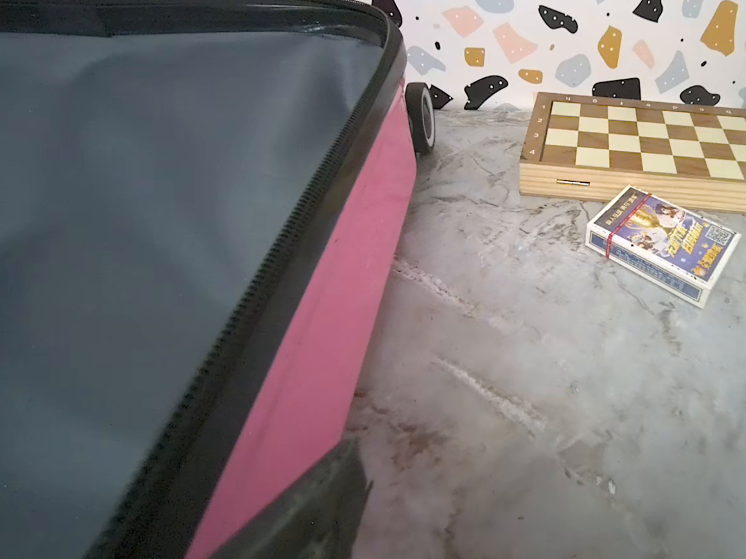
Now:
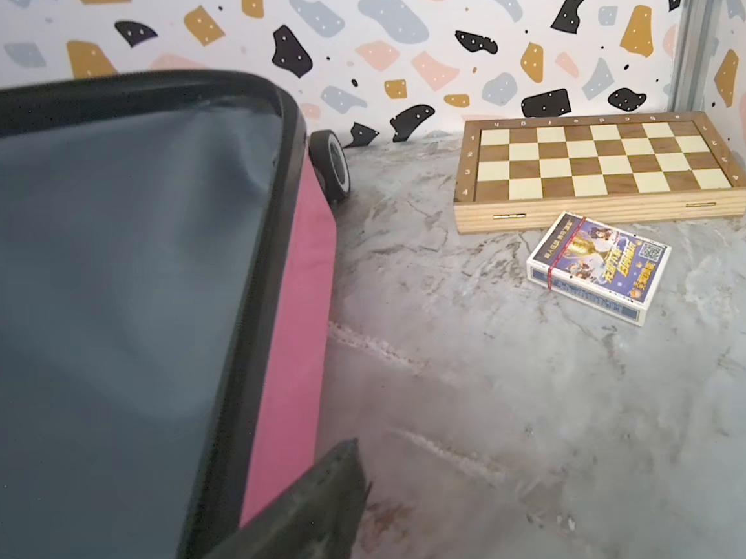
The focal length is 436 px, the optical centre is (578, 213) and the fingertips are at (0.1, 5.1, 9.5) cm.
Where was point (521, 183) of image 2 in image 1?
[588, 151]
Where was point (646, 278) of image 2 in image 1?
[712, 259]
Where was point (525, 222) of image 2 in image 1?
[588, 191]
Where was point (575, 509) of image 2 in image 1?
[616, 474]
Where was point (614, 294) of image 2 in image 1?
[676, 268]
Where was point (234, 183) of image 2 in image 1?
[333, 105]
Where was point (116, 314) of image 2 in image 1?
[210, 202]
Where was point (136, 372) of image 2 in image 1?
[218, 255]
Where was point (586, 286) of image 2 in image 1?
[647, 257]
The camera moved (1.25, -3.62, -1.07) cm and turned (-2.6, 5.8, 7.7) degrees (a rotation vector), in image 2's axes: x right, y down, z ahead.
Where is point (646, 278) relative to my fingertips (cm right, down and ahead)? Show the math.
Same point in image 1: (712, 259)
Lens distortion: small
Corrected for the turn = (712, 259) rotated by (2.6, -5.8, -7.7) degrees = (668, 223)
Disparity in y = 223 − 278 = -55 px
Pixels from centre = 223 − 213 = 10 px
Depth = (focal length × move down − pixels from centre × move ahead) ÷ disparity = (436 × (-3.62) − 10 × (-1.07)) ÷ (-55) = (-1578.32 − (-10.7)) ÷ (-55) = -1567.62 ÷ (-55) = 28.5 cm
Right of the camera ≈ 4.5 cm
Down from the camera ≈ 3.9 cm
Offset = (right, down, depth) − fingertips = (4.5, 3.9, 28.5) − (0.1, 5.1, 9.5) = (4.4, -1.2, 19.0) cm
Between the fingers? no
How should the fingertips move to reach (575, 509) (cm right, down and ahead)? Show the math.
Same point in image 1: (616, 474)
Lens distortion: small
Corrected for the turn = (616, 474) rotated by (2.6, -5.8, -7.7) degrees = (604, 442)
Disparity in y = 442 − 509 = -67 px
Pixels from centre = 442 − 213 = 229 px
Depth = (focal length × move down − pixels from centre × move ahead) ÷ disparity = (436 × (-3.62) − 229 × (-1.07)) ÷ (-67) = (-1578.32 − (-245.03)) ÷ (-67) = -1333.29 ÷ (-67) = 19.9 cm
Right of the camera ≈ -0.2 cm
Down from the camera ≈ 12.6 cm
Offset = (right, down, depth) − fingertips = (-0.2, 12.6, 19.9) − (0.1, 5.1, 9.5) = (-0.3, 7.5, 10.4) cm
Between the fingers? no
